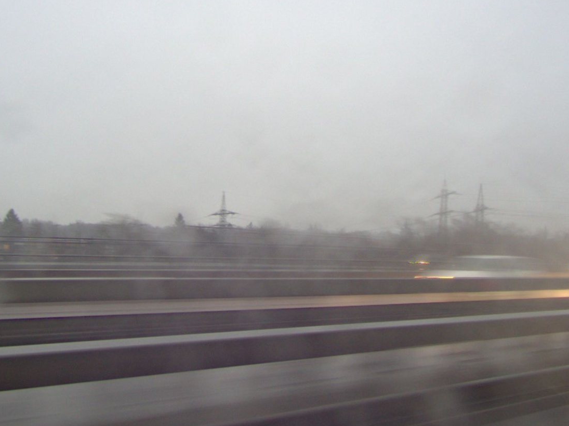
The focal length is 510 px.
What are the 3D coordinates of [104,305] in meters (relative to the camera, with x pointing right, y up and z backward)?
(-1.39, -0.69, -3.80)

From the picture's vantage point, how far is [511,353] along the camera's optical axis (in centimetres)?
641

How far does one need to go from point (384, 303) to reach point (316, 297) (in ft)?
2.87

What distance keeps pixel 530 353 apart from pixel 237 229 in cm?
1943

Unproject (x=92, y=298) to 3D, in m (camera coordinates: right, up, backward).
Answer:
(-1.39, -0.58, -3.52)

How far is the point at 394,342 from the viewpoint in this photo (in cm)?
334

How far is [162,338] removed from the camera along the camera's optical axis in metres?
3.83

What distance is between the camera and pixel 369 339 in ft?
10.6

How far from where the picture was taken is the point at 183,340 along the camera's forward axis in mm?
4304

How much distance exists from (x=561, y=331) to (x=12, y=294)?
4610 mm

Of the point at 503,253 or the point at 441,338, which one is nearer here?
the point at 441,338

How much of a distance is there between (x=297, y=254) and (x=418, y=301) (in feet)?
52.5

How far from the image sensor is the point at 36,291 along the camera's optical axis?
3.27 meters

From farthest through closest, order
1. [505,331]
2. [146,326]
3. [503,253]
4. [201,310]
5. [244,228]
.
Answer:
1. [244,228]
2. [503,253]
3. [201,310]
4. [505,331]
5. [146,326]

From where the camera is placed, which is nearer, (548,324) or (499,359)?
(548,324)

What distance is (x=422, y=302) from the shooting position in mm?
6265

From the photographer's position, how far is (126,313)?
407 centimetres

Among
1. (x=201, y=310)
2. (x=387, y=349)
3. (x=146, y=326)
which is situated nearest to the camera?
(x=387, y=349)

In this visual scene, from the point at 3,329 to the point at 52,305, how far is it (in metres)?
0.40

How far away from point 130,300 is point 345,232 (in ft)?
84.1

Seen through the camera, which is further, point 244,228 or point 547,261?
point 244,228

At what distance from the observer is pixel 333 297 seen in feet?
16.8

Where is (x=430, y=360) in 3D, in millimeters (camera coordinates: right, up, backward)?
(1541, -1525, -5572)
